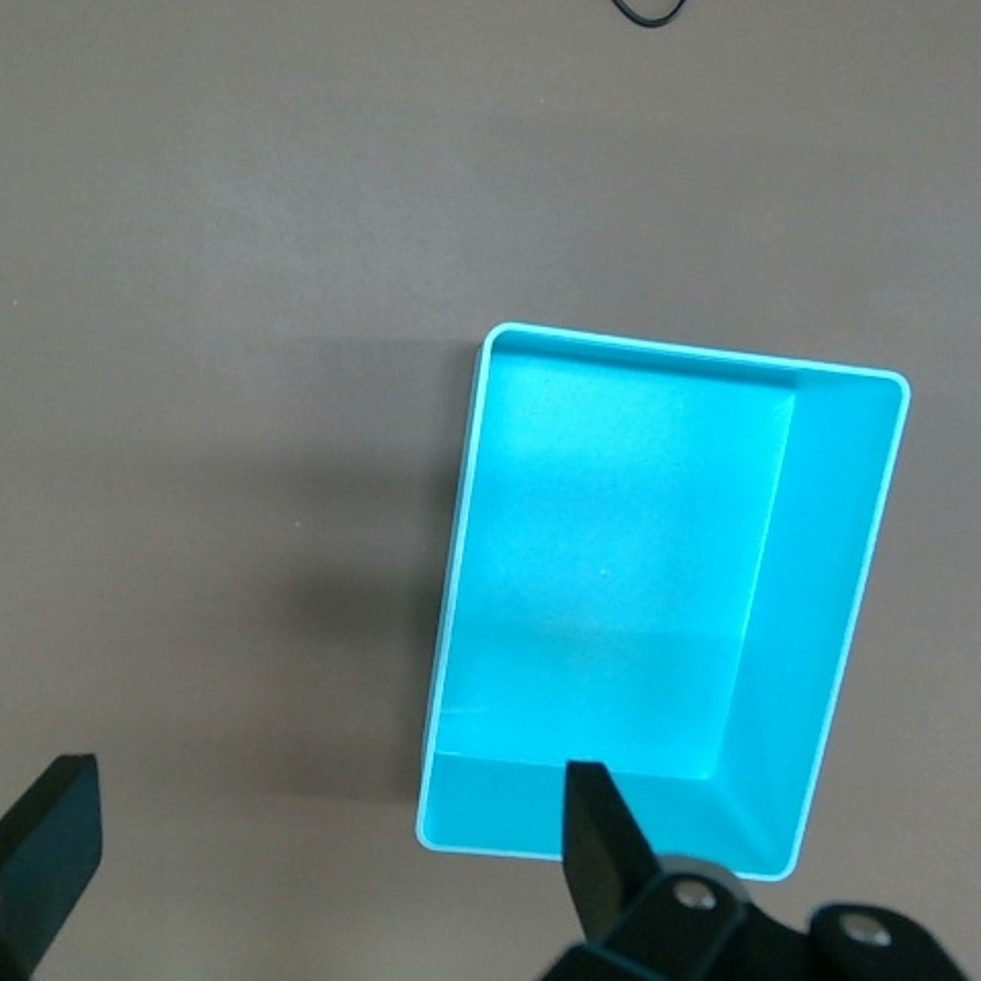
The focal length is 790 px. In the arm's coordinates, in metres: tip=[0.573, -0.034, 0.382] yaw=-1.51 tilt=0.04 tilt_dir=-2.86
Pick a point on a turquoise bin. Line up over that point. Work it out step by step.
Turquoise bin: at (669, 516)
Going straight down, the gripper lands at: (364, 493)
Offset right in the image: about 0.210 m
Offset up in the image: about -0.017 m
Image right, in the arm's axes = (cos(yaw), sin(yaw)) = (cos(-1.51), sin(-1.51)) = (0.061, -0.998)
Image up, in the arm's axes = (-sin(yaw), cos(yaw)) = (0.998, 0.061)
Move = offset right * image right + offset up * image up = 0.210 * (0.061, -0.998) + (-0.017) * (0.998, 0.061) = (-0.004, -0.211) m
New position = tip + move = (0.573, -0.034) + (-0.004, -0.211) = (0.569, -0.245) m
Distance to move = sqrt((-0.004)^2 + (-0.211)^2) = 0.211 m
Lined up already (within 0.02 m)? 0.211 >= 0.02, so no
